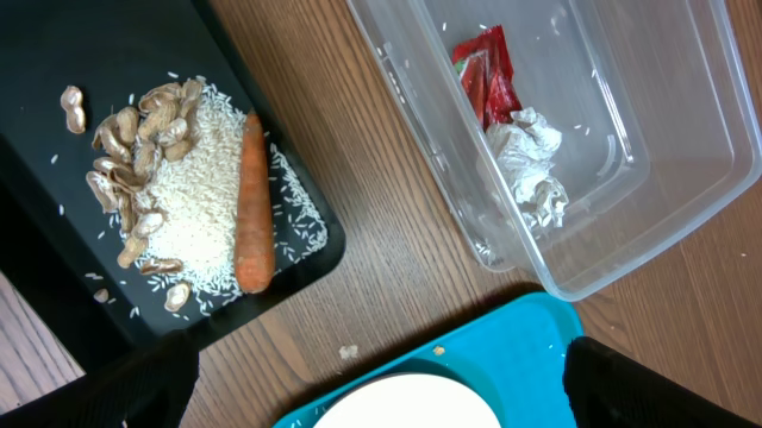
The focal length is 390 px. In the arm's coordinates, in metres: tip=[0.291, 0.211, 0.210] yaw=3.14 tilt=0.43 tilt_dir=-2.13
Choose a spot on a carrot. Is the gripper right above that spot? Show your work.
Carrot: at (255, 251)
Spot straight below the gripper: (316, 233)
Gap right in the image ≈ -0.044 m
Gap up in the image ≈ -0.007 m
Image right, in the arm's axes = (cos(yaw), sin(yaw)) = (cos(3.14), sin(3.14)) = (-1.000, 0.002)
Image up, in the arm's axes = (-sin(yaw), cos(yaw)) = (-0.002, -1.000)
Move = gap right × image right + gap up × image up = -0.044 × (-1.000, 0.002) + (-0.007) × (-0.002, -1.000) = (0.044, 0.007) m
Target = tip + move = (0.291, 0.211) + (0.044, 0.007) = (0.335, 0.218) m
Distance to move = √(0.044² + 0.007²) = 0.045 m
Lined up (within 0.02 m)? 0.045 ≥ 0.02, so no
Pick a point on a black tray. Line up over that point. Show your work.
Black tray: at (101, 45)
Spot straight below the gripper: (316, 233)
Gap right in the image ≈ -0.141 m
Gap up in the image ≈ 0.129 m
Image right, in the arm's axes = (cos(yaw), sin(yaw)) = (cos(3.14), sin(3.14)) = (-1.000, 0.002)
Image up, in the arm's axes = (-sin(yaw), cos(yaw)) = (-0.002, -1.000)
Move = gap right × image right + gap up × image up = -0.141 × (-1.000, 0.002) + 0.129 × (-0.002, -1.000) = (0.141, -0.129) m
Target = tip + move = (0.291, 0.211) + (0.141, -0.129) = (0.432, 0.082) m
Distance to move = √(0.141² + (-0.129)²) = 0.191 m
Lined up before the move (within 0.02 m)? 0.191 ≥ 0.02, so no
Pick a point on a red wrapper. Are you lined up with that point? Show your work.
Red wrapper: at (480, 54)
Spot straight below the gripper: (316, 233)
Gap right in the image ≈ 0.120 m
Gap up in the image ≈ 0.137 m
Image right, in the arm's axes = (cos(yaw), sin(yaw)) = (cos(3.14), sin(3.14)) = (-1.000, 0.002)
Image up, in the arm's axes = (-sin(yaw), cos(yaw)) = (-0.002, -1.000)
Move = gap right × image right + gap up × image up = 0.120 × (-1.000, 0.002) + 0.137 × (-0.002, -1.000) = (-0.120, -0.137) m
Target = tip + move = (0.291, 0.211) + (-0.120, -0.137) = (0.171, 0.074) m
Distance to move = √((-0.120)² + (-0.137)²) = 0.182 m
Lined up (within 0.02 m)? 0.182 ≥ 0.02, so no
